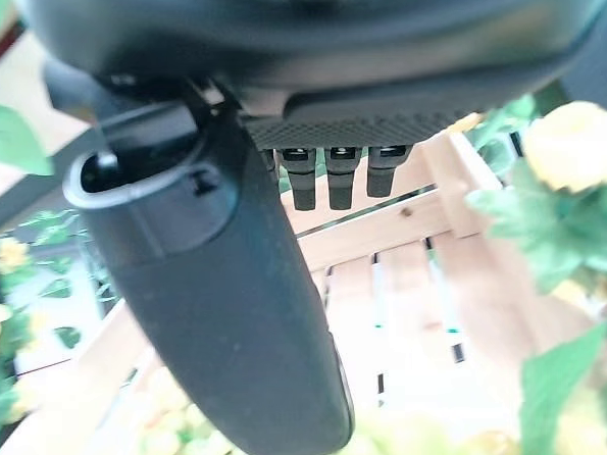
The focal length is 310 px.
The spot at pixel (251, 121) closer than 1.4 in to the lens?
no
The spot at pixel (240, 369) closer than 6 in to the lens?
yes
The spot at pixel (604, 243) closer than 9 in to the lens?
yes
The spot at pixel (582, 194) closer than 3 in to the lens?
no
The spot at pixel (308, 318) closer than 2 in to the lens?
no
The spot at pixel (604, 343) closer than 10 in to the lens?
yes
